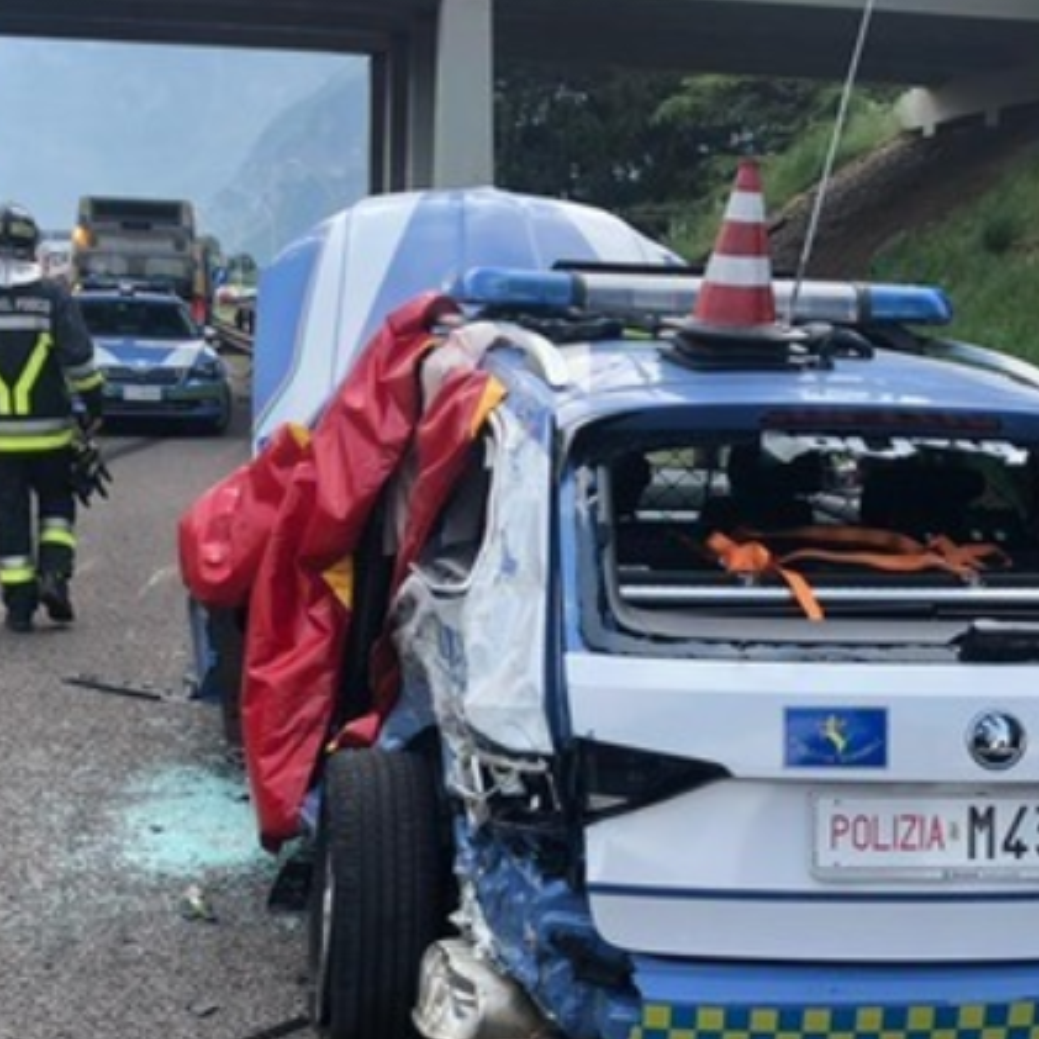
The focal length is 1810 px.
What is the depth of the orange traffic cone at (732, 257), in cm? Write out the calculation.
Edges: (753, 159), (699, 332)
Real size: about 37.8 cm
Apparent size = sqrt((753 - 699)^2 + (332 - 159)^2) = 181 px
Distance from the camera = focal length * real size / apparent size = 1810 * 37.8 / 181 = 378.0 cm
